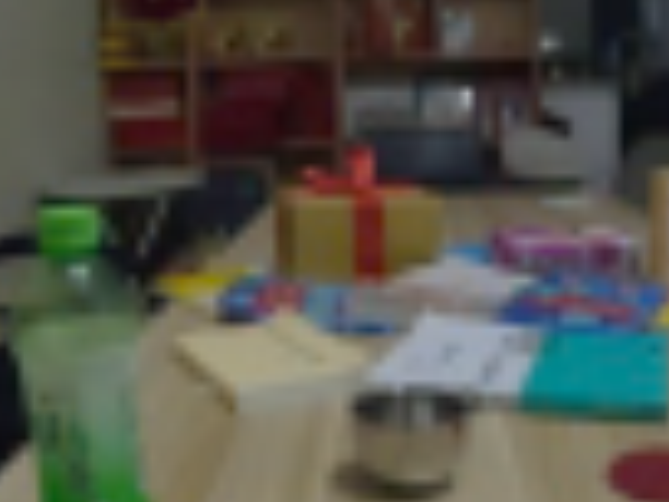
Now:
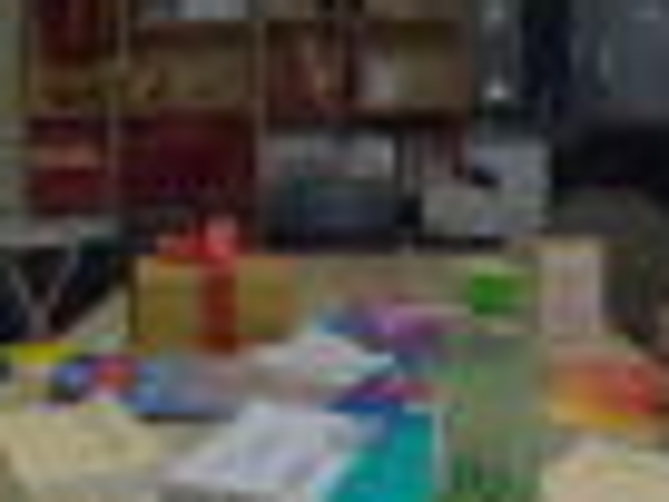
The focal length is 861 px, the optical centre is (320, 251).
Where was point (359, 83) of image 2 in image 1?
[436, 32]
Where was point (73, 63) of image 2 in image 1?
[151, 17]
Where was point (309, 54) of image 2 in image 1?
[386, 4]
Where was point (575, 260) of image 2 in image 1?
out of view
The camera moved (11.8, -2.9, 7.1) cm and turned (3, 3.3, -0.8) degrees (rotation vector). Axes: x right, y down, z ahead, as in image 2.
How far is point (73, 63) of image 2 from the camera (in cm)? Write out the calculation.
In image 1: (151, 17)
Lens distortion: too large to triangulate
Depth ≈ 326.3 cm
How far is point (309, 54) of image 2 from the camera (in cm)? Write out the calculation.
In image 1: (386, 4)
Lens distortion: too large to triangulate
Depth ≈ 331.9 cm
